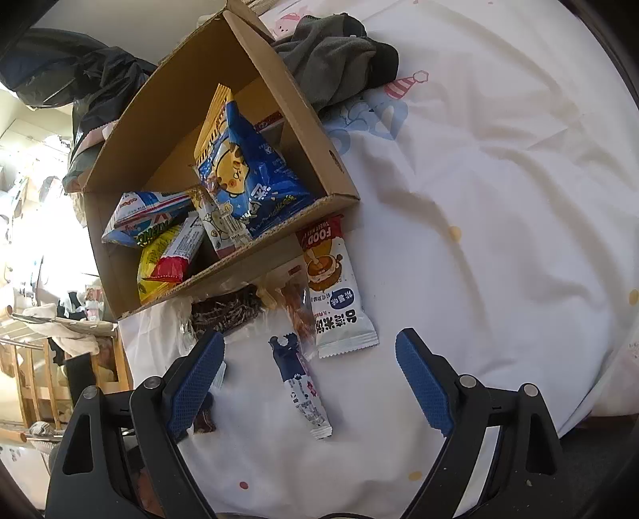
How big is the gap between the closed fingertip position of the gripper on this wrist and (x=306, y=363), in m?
0.068

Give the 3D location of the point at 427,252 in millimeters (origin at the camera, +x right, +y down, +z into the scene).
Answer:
(81, -9, 155)

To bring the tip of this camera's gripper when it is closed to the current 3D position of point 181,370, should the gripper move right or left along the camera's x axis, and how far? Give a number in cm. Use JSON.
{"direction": "left", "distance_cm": 4.9}

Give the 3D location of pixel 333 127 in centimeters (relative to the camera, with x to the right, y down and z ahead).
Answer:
(2.4, -13.9, 22.0)

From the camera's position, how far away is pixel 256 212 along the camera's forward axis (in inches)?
6.03

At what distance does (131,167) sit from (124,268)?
13.1 centimetres

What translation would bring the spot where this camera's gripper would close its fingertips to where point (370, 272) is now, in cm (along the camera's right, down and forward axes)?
(4.3, -3.2, 4.4)

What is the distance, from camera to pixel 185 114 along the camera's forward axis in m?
0.207

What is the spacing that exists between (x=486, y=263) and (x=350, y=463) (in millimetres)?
177

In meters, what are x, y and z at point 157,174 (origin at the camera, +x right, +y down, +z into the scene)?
(-0.211, -0.127, 0.278)

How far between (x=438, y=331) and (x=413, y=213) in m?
0.084

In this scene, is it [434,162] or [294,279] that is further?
[294,279]

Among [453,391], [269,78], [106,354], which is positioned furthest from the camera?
[106,354]

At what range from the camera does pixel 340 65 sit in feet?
0.584

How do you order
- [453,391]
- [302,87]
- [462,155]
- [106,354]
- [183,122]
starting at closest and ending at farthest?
[453,391] < [462,155] < [302,87] < [183,122] < [106,354]

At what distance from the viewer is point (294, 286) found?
0.204 meters

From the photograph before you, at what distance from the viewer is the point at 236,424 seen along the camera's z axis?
0.673 ft

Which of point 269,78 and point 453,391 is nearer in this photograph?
point 453,391

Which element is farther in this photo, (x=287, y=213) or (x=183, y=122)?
(x=183, y=122)

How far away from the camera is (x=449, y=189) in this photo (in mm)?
148

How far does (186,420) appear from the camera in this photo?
6.5 centimetres

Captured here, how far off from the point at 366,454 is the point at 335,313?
0.114 metres

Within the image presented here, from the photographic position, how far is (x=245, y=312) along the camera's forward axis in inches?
8.56

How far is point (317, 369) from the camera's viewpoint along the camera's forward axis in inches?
7.01

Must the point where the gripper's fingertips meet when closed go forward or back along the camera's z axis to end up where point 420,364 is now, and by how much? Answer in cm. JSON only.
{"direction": "back", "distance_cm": 4.8}

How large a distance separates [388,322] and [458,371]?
2.40 inches

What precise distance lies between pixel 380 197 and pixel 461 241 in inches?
2.84
